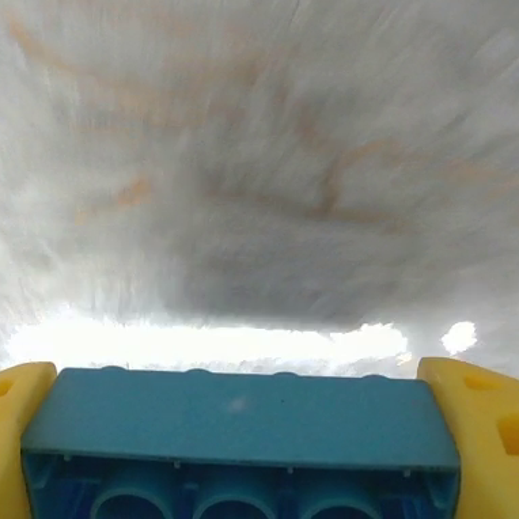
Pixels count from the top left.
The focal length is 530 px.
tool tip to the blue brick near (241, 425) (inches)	1.0
